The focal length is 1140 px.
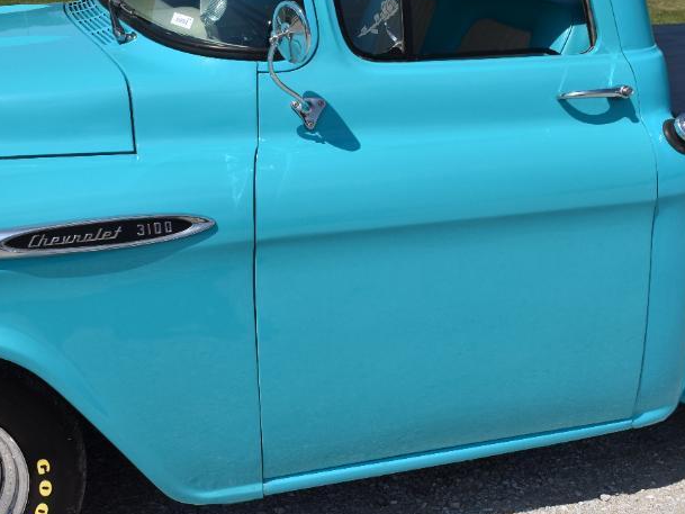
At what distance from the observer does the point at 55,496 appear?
292 cm

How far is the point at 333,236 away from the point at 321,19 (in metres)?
0.53

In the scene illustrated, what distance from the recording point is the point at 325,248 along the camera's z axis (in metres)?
2.79

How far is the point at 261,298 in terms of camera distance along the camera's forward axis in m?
2.77

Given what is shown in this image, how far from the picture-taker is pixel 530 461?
12.2ft

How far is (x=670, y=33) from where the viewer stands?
476 centimetres

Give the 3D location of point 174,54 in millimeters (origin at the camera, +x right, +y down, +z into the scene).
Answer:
(-416, -502, 2823)

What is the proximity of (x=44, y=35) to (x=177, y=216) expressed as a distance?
84 centimetres

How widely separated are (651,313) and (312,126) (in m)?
1.11

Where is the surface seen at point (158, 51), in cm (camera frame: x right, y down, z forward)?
(-46, -52, 287)

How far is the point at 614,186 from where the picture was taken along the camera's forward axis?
2.99 m

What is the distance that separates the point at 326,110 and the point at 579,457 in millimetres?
1587

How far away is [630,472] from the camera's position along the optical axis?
3.66 m

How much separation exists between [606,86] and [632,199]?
309mm

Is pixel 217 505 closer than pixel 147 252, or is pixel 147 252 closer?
pixel 147 252

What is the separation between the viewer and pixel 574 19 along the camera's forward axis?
10.3ft

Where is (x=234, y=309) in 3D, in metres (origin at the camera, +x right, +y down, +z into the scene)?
(-0.26, 0.13, 2.76)

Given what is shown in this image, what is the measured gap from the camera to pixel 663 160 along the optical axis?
3.04 m

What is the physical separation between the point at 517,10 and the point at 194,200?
4.18 ft

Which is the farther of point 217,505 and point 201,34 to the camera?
point 217,505

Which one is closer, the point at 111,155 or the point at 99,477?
the point at 111,155
